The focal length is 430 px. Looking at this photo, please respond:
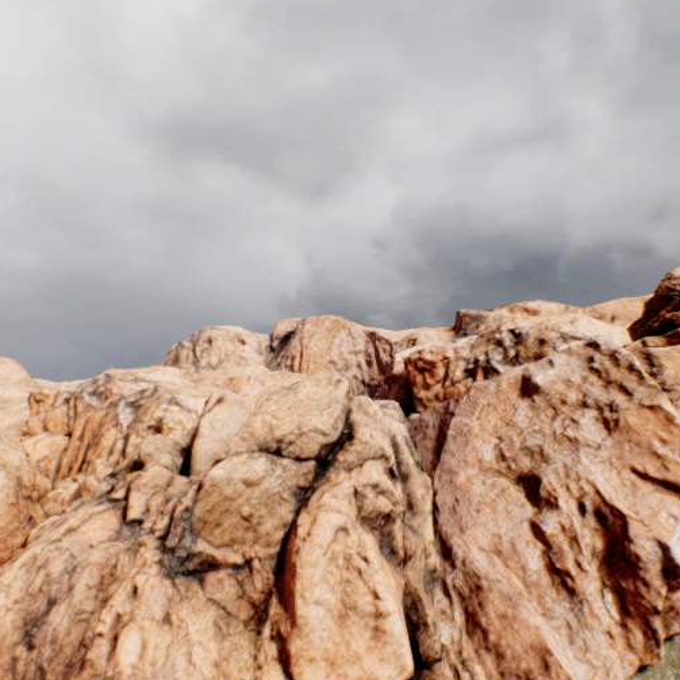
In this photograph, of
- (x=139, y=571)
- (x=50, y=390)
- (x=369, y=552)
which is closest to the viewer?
(x=369, y=552)

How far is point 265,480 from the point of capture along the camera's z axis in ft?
29.7

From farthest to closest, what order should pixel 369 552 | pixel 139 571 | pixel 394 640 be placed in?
pixel 139 571
pixel 369 552
pixel 394 640

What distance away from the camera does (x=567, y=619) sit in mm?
7466

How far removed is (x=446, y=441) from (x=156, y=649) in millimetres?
6879

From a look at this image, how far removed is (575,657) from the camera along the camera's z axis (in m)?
7.12

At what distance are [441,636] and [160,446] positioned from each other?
961 cm

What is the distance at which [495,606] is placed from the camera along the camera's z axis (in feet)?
25.9

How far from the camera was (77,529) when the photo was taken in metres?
9.65

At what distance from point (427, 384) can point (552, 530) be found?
6324 centimetres

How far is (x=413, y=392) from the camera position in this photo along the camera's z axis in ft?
238

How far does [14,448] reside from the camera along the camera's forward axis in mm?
42119

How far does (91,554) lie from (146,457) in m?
4.29

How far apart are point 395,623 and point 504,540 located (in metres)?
3.22

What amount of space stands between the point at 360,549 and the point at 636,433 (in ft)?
19.2

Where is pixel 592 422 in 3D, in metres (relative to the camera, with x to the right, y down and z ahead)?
(5.40, 1.78, 8.94)

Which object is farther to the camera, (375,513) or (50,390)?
(50,390)

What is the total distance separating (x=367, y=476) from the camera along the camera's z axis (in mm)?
8392

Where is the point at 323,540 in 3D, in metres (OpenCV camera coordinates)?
(-0.26, 3.50, 7.64)

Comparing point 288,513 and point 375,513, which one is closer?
point 375,513

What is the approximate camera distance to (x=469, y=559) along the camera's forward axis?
8561 millimetres

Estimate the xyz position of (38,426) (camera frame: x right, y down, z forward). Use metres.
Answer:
(-43.90, 12.79, 66.48)

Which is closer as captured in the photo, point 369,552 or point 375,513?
point 369,552
